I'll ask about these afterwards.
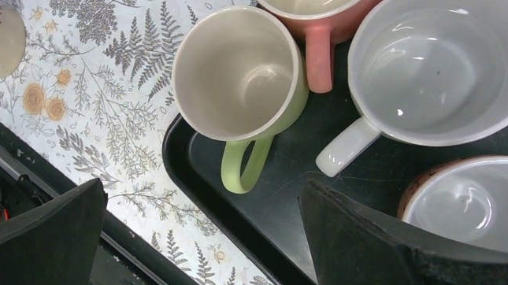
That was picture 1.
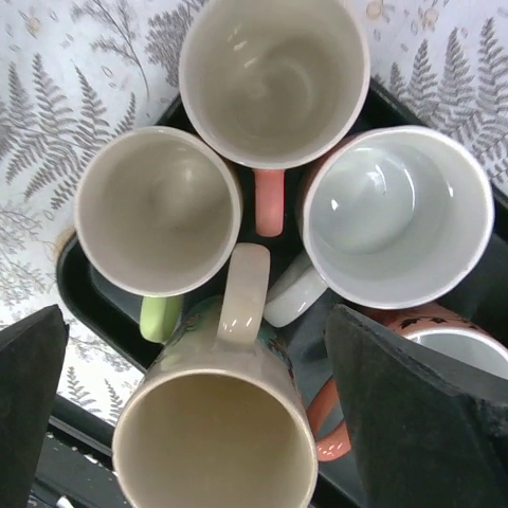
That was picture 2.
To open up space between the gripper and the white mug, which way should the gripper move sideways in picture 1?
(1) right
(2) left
(2) left
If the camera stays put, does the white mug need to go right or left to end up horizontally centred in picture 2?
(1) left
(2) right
(1) left
